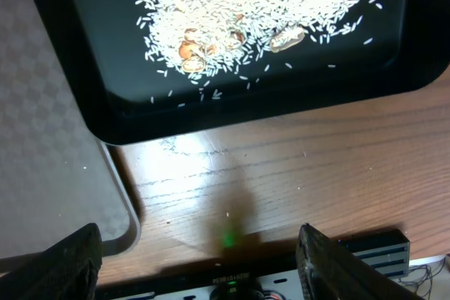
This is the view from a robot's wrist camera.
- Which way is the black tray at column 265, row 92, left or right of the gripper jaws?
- Measured against the claw, the black tray lies right.
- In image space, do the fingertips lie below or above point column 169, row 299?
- The fingertips appear above point column 169, row 299 in the picture.
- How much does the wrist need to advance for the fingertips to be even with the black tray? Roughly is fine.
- Moving straight along its axis, the tool tip reaches the level of the black tray after 165 mm.
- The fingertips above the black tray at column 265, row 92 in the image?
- No.
